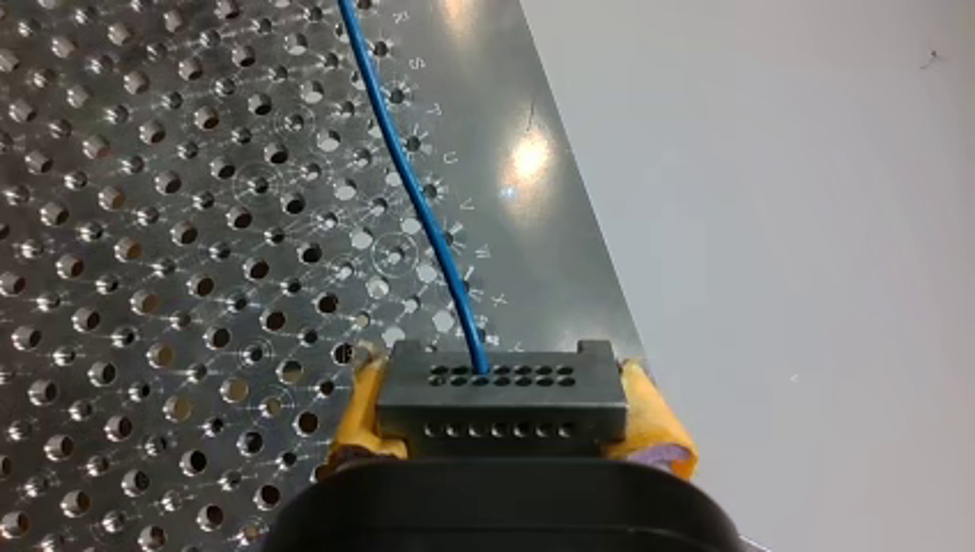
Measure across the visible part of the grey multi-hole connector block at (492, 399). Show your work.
Actual size ≈ 4.1 cm
Endpoints: (380, 399), (624, 399)
Size in pixels = 624 − 380 = 244 px
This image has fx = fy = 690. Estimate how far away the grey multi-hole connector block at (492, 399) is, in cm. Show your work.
Distance = focal length × actual size ÷ size in pixels = 690 × 4.1 ÷ 244 = 11.6 cm
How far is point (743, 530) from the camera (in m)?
0.289
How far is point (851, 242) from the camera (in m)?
0.316
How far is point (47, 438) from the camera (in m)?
0.238
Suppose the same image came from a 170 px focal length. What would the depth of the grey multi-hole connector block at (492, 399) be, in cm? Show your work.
Distance = focal length × actual size ÷ size in pixels = 170 × 4.1 ÷ 244 = 2.9 cm
